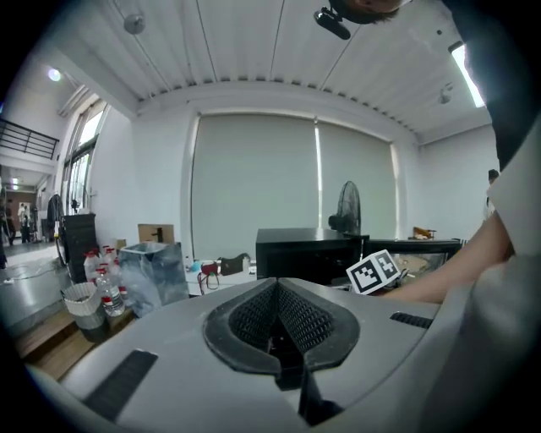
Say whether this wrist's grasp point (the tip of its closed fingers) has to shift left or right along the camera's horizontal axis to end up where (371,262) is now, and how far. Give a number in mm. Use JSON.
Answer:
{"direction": "right", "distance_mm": 182}

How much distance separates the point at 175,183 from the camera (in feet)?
4.14

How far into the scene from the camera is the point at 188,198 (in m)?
1.46

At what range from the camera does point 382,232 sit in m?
1.86

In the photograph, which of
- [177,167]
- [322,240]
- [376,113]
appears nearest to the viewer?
[322,240]

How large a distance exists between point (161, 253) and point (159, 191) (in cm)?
79.4

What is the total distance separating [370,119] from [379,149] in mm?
578

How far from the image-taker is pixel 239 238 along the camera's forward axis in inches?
62.83

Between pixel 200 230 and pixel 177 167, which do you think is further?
pixel 200 230

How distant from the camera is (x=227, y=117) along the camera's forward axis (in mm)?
1503

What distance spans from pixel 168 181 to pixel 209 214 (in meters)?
0.65

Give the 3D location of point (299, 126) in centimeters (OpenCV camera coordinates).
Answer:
(37.3, -130.6, 162.7)

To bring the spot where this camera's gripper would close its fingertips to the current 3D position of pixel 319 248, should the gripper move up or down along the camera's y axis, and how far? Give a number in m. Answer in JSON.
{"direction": "down", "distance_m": 0.050}

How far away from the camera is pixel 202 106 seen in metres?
1.31

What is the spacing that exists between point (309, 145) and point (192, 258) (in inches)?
87.95

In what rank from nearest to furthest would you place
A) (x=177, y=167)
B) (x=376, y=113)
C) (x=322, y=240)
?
(x=322, y=240)
(x=177, y=167)
(x=376, y=113)

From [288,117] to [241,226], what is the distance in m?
1.69

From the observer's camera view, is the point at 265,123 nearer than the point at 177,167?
No

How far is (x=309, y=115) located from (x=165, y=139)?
203.2 centimetres

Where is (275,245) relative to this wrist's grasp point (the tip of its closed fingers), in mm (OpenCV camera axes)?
(-2, 37, 266)

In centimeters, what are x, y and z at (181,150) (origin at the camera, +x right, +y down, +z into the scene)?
(-113.1, -80.1, 125.6)

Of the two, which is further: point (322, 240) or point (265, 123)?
point (265, 123)

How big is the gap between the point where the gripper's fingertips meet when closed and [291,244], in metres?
0.28

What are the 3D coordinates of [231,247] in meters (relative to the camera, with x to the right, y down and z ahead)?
(-0.557, 0.412, 1.586)

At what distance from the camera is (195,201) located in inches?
59.49

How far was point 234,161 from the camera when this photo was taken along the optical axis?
155.0cm

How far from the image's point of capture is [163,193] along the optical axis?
4.074 feet
